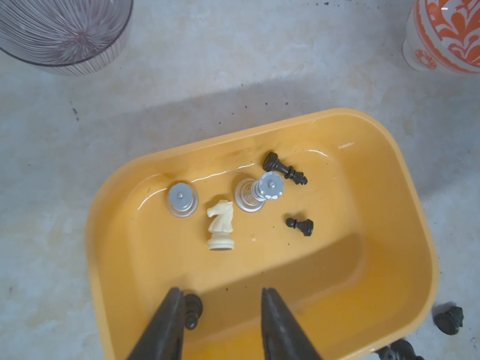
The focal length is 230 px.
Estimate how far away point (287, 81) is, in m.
0.26
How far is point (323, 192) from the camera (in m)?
0.24
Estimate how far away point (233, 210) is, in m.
0.22
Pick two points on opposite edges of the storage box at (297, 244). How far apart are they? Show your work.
Physical span ≈ 24.2 cm
Edges: (92, 293), (424, 215)
Apparent span = √((424 - 92)² + (293 - 215)²) = 341 px
